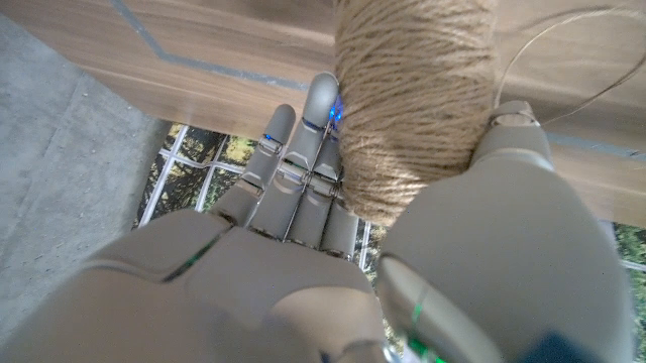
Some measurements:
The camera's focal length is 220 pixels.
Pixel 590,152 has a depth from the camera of 29cm.
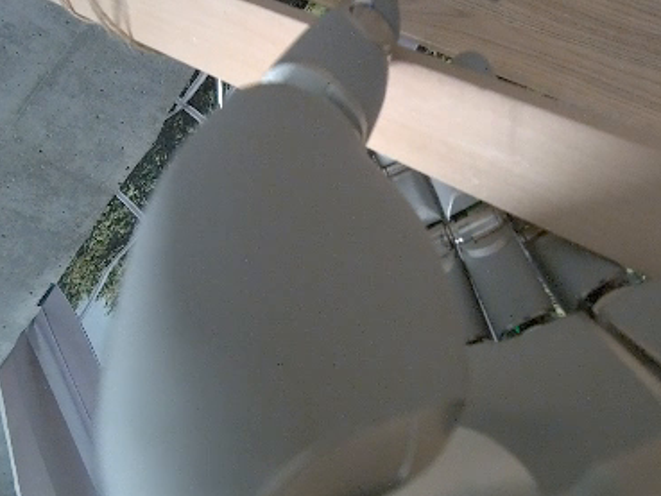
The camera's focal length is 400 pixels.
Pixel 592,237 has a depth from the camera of 11cm.
